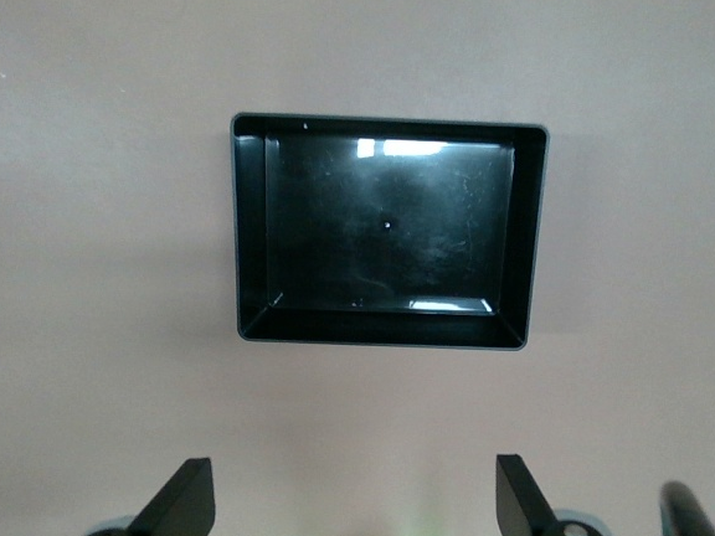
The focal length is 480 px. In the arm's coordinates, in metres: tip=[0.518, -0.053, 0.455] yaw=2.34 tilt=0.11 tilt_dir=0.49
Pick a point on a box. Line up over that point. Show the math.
Box: pixel (529, 237)
Going straight down, the gripper lands at: (385, 255)
Offset right in the image ≈ 0.163 m
Offset up in the image ≈ 0.032 m
Image right, in the arm's axes = (cos(yaw), sin(yaw)) = (cos(2.34), sin(2.34)) = (-0.696, 0.718)
Image up, in the arm's axes = (-sin(yaw), cos(yaw)) = (-0.718, -0.696)
Move = offset right · image right + offset up · image up = 0.163 · (-0.696, 0.718) + 0.032 · (-0.718, -0.696) = (-0.136, 0.095) m
New position = tip + move = (0.518, -0.053) + (-0.136, 0.095) = (0.382, 0.042) m
Length of the move = √((-0.136)² + 0.095²) = 0.166 m
Already lined up (within 0.02 m)? 0.166 ≥ 0.02, so no
